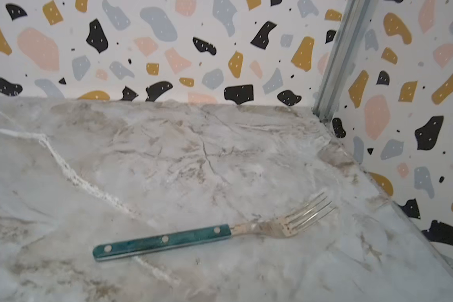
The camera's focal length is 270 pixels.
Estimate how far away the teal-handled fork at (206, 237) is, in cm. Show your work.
Physical size ~ 21.9 cm
Endpoints: (125, 257), (336, 207)
Size in pixels = sqrt((336 - 125)**2 + (257 - 207)**2) = 217 px
Depth = focal length * physical size / size in pixels = 270 * 21.9 / 217 = 27.2 cm
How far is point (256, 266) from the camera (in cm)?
22.5
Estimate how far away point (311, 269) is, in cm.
22.8
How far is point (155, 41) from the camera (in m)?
0.431
